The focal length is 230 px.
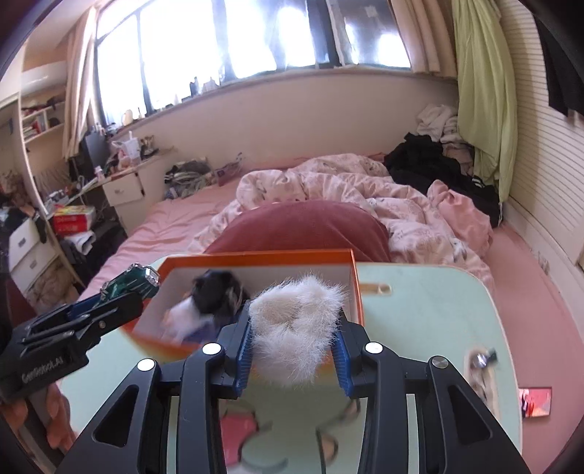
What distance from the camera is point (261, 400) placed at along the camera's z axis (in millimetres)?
179

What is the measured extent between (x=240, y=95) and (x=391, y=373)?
4.541 feet

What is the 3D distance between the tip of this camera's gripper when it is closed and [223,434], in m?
0.154

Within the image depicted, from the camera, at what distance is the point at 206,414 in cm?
4.7

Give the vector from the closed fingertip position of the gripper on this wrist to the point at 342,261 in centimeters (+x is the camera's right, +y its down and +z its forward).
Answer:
(5.4, -2.1, 12.5)

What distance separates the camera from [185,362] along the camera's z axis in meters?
0.067

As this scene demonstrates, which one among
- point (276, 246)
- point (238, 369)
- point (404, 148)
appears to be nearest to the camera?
point (238, 369)

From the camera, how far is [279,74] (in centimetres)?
95.4

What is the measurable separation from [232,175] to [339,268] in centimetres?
115.6

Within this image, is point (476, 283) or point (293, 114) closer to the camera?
point (476, 283)

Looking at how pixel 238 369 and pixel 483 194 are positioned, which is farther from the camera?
pixel 483 194

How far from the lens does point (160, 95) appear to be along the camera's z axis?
1.033 metres

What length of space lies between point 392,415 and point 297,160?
4.339ft

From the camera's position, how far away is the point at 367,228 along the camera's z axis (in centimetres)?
35.6

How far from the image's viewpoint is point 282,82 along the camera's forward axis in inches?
38.97

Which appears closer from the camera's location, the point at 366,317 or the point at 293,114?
the point at 366,317

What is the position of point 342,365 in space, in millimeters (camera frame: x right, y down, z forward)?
(19, 45, 77)

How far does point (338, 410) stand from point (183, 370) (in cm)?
16.5

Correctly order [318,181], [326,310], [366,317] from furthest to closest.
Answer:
[318,181]
[366,317]
[326,310]

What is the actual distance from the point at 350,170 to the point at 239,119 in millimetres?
780

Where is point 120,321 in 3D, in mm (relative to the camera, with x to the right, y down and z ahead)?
(-116, 48, 110)

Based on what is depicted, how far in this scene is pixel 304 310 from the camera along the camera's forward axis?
4.07 inches

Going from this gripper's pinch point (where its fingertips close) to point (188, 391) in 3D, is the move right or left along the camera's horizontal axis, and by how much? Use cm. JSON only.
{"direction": "left", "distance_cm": 3.4}

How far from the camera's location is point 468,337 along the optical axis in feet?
0.644

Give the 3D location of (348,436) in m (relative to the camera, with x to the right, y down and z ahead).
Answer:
(0.047, 0.165, 0.141)

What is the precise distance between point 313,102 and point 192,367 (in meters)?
1.303

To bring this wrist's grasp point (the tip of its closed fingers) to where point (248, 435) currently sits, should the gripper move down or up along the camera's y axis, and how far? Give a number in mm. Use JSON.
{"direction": "down", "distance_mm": 134}
